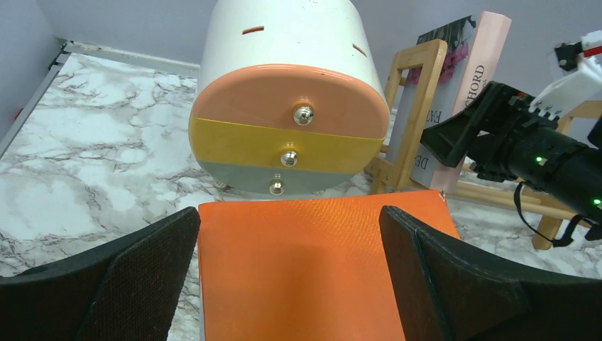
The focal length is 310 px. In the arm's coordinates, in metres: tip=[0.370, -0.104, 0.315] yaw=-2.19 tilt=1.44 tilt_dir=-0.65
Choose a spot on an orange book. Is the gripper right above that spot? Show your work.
Orange book: at (295, 280)
Going straight down, the gripper lands at: (276, 237)
Error right in the image ≈ 0.013 m
Error up in the image ≈ -0.023 m
Image right, in the arm's axes = (cos(yaw), sin(yaw)) = (cos(-2.19), sin(-2.19)) = (-0.580, -0.814)
Image up, in the arm's axes = (-sin(yaw), cos(yaw)) = (0.814, -0.580)
Move = error right × image right + error up × image up = 0.013 × (-0.580, -0.814) + (-0.023) × (0.814, -0.580) = (-0.026, 0.003) m
Goal = tip + move = (0.370, -0.104) + (-0.026, 0.003) = (0.344, -0.101) m
Distance to move = √((-0.026)² + 0.003²) = 0.026 m
Lined up (within 0.02 m)? 0.026 ≥ 0.02, so no
